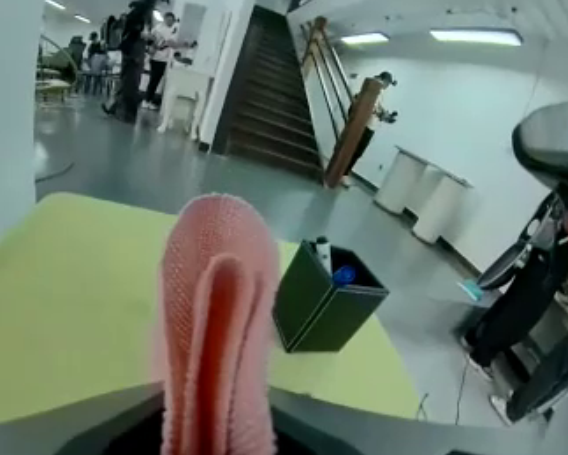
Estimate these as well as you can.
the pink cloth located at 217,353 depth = 0.08 meters
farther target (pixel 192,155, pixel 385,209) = pixel 385,209
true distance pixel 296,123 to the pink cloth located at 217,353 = 3.56 meters
